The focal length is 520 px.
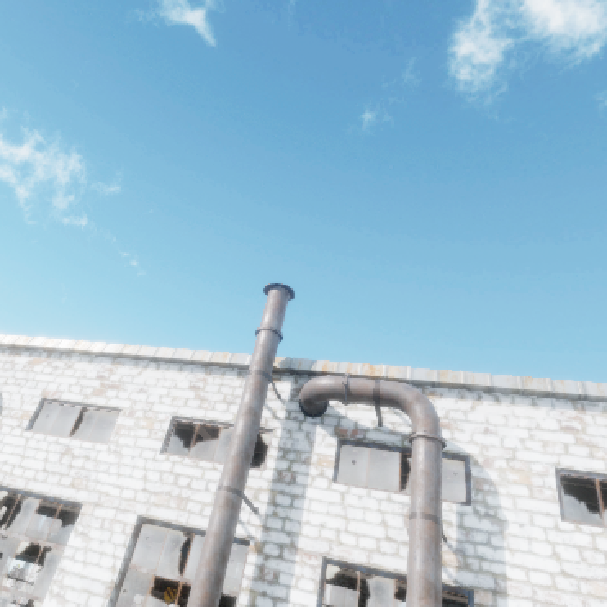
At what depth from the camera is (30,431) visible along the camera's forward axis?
49.3 feet

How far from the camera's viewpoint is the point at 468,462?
1260 centimetres

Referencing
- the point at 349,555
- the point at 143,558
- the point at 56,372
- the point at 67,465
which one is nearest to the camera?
the point at 349,555

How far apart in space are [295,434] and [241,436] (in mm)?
1688

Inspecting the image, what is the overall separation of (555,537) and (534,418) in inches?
94.4

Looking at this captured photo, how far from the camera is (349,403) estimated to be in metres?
13.0

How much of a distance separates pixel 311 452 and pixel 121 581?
517cm

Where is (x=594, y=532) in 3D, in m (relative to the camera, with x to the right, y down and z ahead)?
(5.40, 4.25, 11.42)

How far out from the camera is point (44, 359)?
1637cm

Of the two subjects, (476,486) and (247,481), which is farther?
(247,481)

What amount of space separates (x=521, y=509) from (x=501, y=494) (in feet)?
1.34

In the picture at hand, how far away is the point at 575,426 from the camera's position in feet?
41.3

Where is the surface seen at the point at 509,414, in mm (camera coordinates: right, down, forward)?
(4520, 2413, 12950)

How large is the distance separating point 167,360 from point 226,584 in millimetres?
17880

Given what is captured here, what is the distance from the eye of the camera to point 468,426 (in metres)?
13.0

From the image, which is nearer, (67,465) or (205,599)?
(205,599)

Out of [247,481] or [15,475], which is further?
[15,475]

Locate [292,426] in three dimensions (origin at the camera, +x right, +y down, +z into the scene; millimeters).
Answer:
(-399, 2998, 13659)

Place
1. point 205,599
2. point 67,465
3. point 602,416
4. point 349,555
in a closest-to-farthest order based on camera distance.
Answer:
point 205,599 → point 349,555 → point 602,416 → point 67,465

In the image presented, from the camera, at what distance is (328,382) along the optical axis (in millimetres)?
12783

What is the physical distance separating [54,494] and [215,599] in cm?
563

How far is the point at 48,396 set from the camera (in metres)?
15.5

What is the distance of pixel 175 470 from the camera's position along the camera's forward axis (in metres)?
13.5
